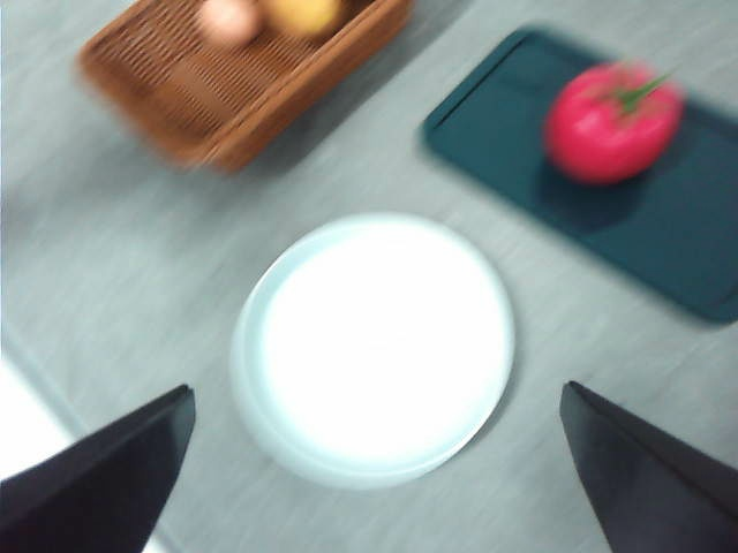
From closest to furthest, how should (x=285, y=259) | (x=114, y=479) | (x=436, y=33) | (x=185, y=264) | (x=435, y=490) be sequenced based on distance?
(x=114, y=479) < (x=435, y=490) < (x=285, y=259) < (x=185, y=264) < (x=436, y=33)

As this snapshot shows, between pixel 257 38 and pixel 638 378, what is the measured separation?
43.3 centimetres

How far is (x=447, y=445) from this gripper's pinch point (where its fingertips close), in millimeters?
219

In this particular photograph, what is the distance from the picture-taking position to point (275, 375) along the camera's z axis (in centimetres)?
36.5

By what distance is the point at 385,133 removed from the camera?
1.442 feet

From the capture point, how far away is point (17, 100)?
530mm

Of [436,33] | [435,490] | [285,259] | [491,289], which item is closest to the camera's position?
[435,490]

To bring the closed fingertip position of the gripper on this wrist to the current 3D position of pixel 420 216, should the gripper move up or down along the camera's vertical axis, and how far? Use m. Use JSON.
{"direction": "up", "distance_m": 0.076}

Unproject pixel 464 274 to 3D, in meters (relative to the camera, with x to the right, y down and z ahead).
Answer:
(0.061, 0.000, 0.369)

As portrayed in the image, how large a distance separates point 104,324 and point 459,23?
399mm

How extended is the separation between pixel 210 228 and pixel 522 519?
313 millimetres

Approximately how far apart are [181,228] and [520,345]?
28.6 cm

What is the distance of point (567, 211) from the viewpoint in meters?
0.380

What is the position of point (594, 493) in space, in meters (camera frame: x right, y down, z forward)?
(0.044, 0.045, 0.107)

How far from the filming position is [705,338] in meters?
0.334

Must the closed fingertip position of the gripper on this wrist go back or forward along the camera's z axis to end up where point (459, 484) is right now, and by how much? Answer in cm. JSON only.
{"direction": "forward", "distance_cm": 19.9}

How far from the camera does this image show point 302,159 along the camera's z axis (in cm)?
44.2

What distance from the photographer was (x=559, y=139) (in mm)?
356

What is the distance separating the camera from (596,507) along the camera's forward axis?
0.351 ft

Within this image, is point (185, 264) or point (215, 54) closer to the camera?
point (185, 264)

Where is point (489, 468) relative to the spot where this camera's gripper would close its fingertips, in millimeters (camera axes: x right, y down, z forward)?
(68, 91, 200)

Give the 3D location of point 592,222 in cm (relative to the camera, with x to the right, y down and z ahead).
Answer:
(15.3, -3.7, 37.3)

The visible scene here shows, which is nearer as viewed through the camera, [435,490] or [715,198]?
[435,490]

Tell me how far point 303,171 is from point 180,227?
4.45 inches

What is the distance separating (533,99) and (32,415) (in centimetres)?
45.8

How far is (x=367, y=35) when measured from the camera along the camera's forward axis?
0.433 m

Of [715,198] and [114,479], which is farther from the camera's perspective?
[715,198]
